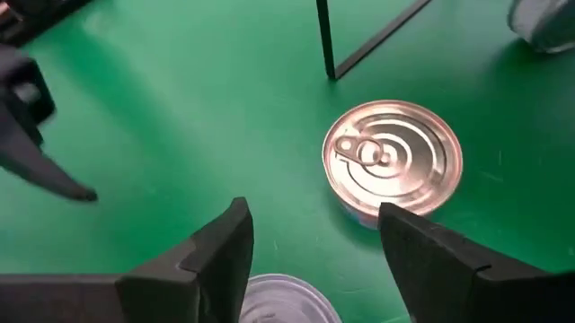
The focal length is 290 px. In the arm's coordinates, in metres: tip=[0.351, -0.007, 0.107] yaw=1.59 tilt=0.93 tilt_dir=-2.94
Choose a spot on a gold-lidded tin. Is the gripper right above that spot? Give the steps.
Gold-lidded tin: pixel (393, 161)
Going straight down, the gripper lands at: (342, 271)
Error right in the image ≈ 0.039 m
Error up in the image ≈ 0.056 m
Image right, in the arm's axes = (cos(yaw), sin(yaw)) = (cos(1.59), sin(1.59)) = (-0.019, 1.000)
Image up, in the arm's axes = (-sin(yaw), cos(yaw)) = (-1.000, -0.019)
Move = error right · image right + error up · image up = 0.039 · (-0.019, 1.000) + 0.056 · (-1.000, -0.019) = (-0.057, 0.038) m
Goal = tip + move = (0.351, -0.007) + (-0.057, 0.038) = (0.294, 0.031) m
Length of the move = √((-0.057)² + 0.038²) = 0.069 m
Lined up (within 0.02 m)? 0.069 ≥ 0.02, so no
